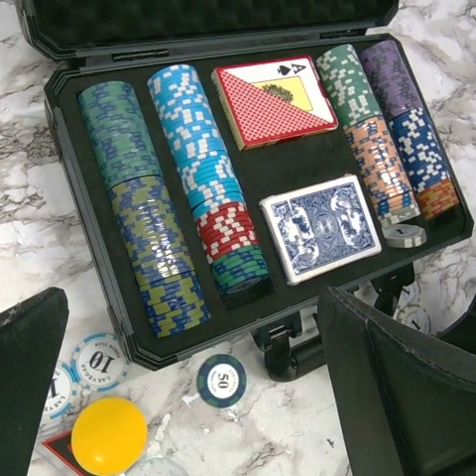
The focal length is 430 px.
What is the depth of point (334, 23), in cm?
38.9
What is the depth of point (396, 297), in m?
0.370
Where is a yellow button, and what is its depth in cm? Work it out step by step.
Location: (107, 435)
Edges: (70, 436), (148, 436)
Span in the image = 148 - 70 = 78 px
Real span ≈ 5.1 cm
Depth = focal length × real span / span in the image = 430 × 5.1 / 78 = 28.1 cm
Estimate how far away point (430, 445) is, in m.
0.076
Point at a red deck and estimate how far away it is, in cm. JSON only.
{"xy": [275, 98], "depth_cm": 33.6}
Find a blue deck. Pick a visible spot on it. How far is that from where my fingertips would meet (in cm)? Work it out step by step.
Where the fingertips would meet: at (194, 297), depth ≈ 14.9 cm
Blue deck: at (319, 225), depth ≈ 32.7 cm
Forward = object depth - fingertip depth = 32.7 - 14.9 = 17.8 cm
Right of the fingertips ≈ 8.7 cm
Down from the fingertips ≈ -3.2 cm
Distance = √(forward² + right² + down²) = √(17.8² + 8.7² + (-3.2)²) = 20.1 cm
